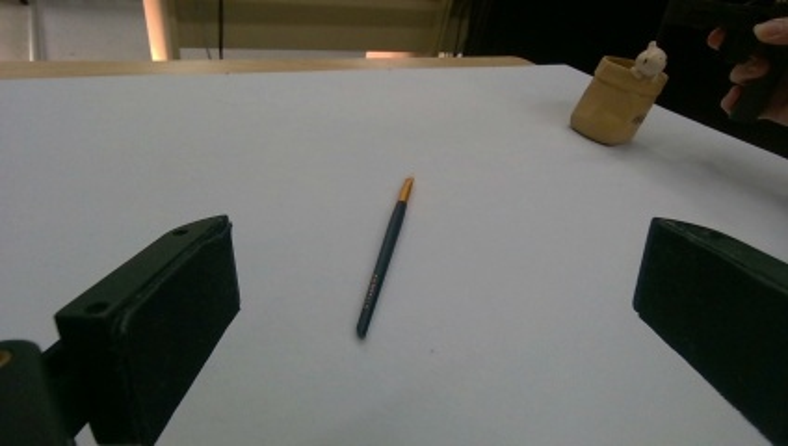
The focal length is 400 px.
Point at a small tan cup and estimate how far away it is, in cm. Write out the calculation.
Position in the image: (619, 97)
Opposite edges: (589, 85), (645, 115)
Size in pixels = √((645 - 589)² + (115 - 85)²) = 64 px
Actual size ≈ 6.6 cm
Distance from the camera = focal length · actual size / size in pixels = 400 · 6.6 / 64 = 41.2 cm
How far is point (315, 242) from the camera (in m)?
0.222
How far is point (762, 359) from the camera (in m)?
0.066
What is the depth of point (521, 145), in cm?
39.0
